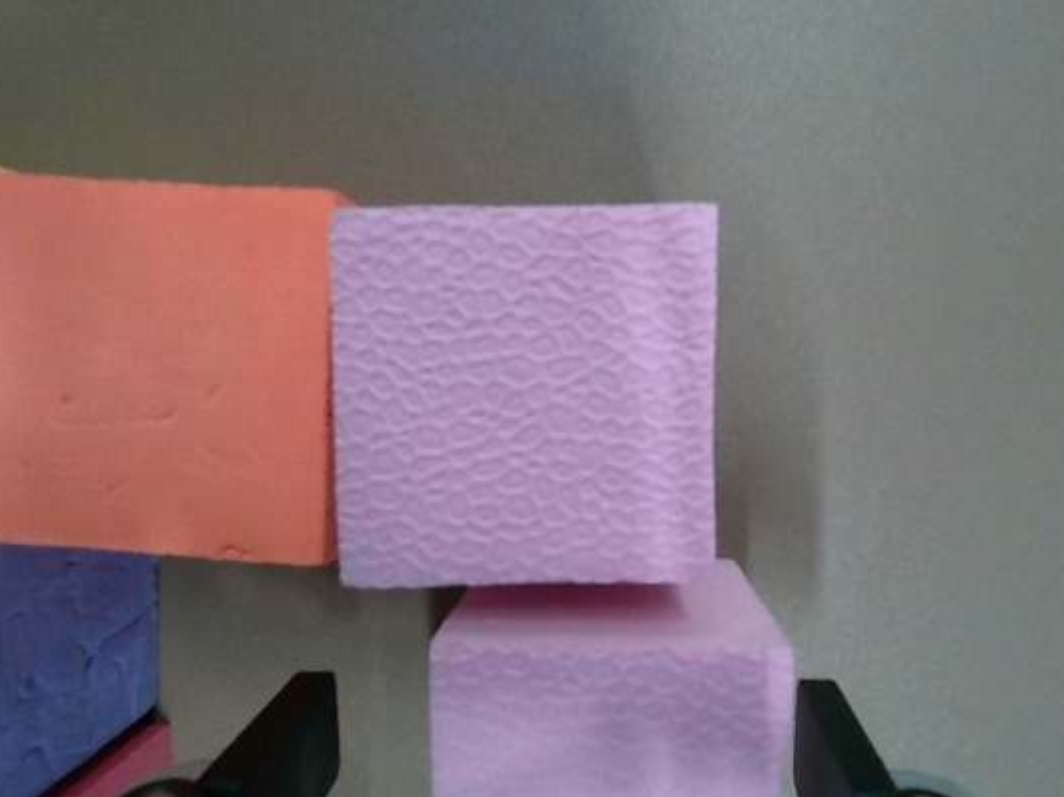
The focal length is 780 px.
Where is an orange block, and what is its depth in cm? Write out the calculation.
Pixel: (151, 317)
Endpoints: (146, 552), (159, 184)
Size in the image = √((159 - 146)² + (552 - 184)²) = 368 px
Real size ≈ 5.8 cm
Distance from the camera = focal length · real size / size in the image = 780 · 5.8 / 368 = 12.3 cm
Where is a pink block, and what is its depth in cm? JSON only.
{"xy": [141, 751], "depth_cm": 17.7}
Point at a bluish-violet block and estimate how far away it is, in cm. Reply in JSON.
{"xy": [61, 617], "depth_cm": 15.4}
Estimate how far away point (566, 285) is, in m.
0.117
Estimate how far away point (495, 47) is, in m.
0.177
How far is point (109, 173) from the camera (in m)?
0.179
